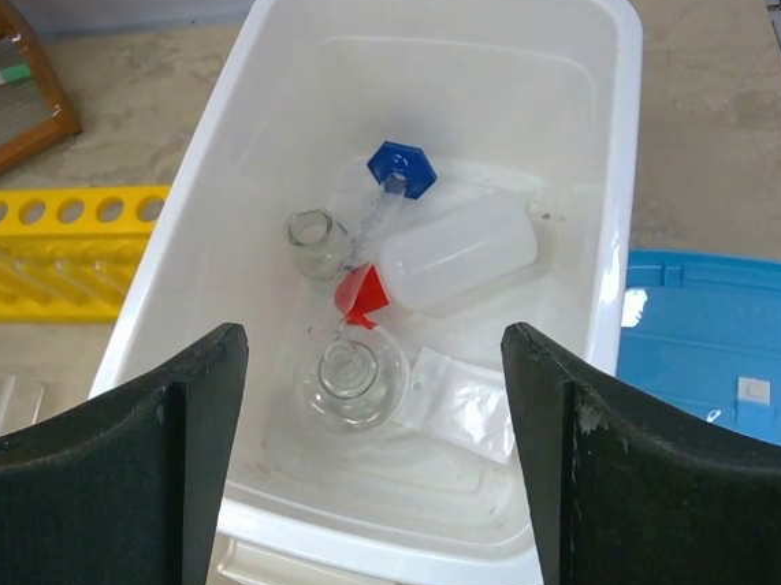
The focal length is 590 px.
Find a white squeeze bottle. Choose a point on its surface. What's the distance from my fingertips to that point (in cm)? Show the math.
Where the fingertips would meet: pixel (374, 334), depth ≈ 15.0 cm
White squeeze bottle: pixel (476, 243), depth ≈ 42.1 cm
Forward = object depth - fingertip depth = 42.1 - 15.0 = 27.1 cm
Right of the fingertips ≈ 7.0 cm
Down from the fingertips ≈ -3.6 cm
Total distance = √(forward² + right² + down²) = √(27.1² + 7.0² + (-3.6)²) = 28.2 cm
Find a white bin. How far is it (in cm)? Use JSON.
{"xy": [468, 62], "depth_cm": 40.3}
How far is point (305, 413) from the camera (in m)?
0.44
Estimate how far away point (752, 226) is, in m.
0.45
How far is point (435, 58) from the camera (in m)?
0.41
